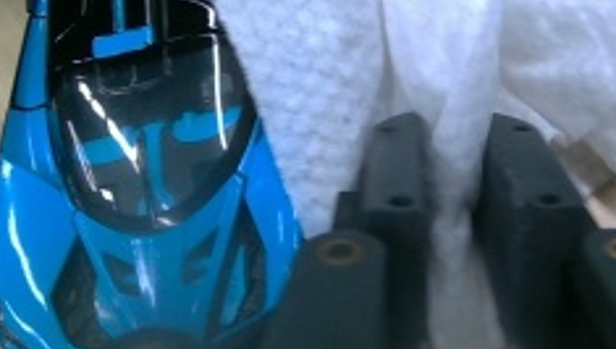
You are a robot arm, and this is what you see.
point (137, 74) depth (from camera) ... 11 cm
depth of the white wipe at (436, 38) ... 9 cm
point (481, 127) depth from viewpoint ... 8 cm
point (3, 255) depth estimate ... 11 cm
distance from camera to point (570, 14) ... 8 cm
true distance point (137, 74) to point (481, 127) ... 6 cm
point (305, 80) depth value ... 9 cm
